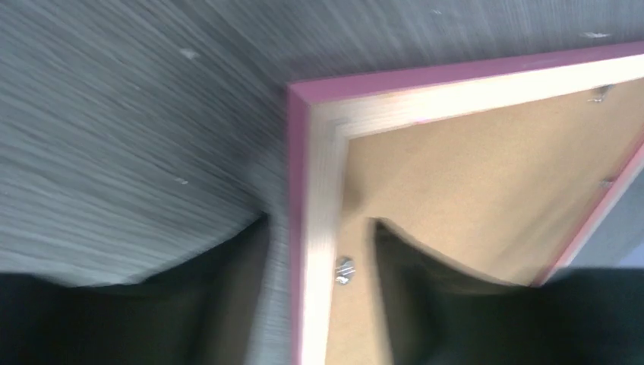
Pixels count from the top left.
Is the spot at pixel (119,214) out past 60 millimeters from the camera? (yes/no) -> yes
What's the camera depth reading for the spot at pixel (111,76)? Roughly is fine. -> Approximately 95 millimeters.
Work out how far the spot at pixel (340,129) is from the camera's viewpoint. Roughly is fine. -> It's roughly 120 millimeters from the lens.
how about the spot at pixel (233,186), is it farther than 300 millimeters from the camera
(yes/no) -> no
What is the true 3D distance from the spot at pixel (39,127) to the spot at pixel (24,193)? Roughly is fine. -> About 23 millimeters, straight-line.
Which is nearest the camera out of the spot at pixel (266,223) and the spot at pixel (39,127)? -> Going with the spot at pixel (39,127).
What distance is the spot at pixel (24,193) from the camera at? Roughly is fine. -> Around 101 millimeters.
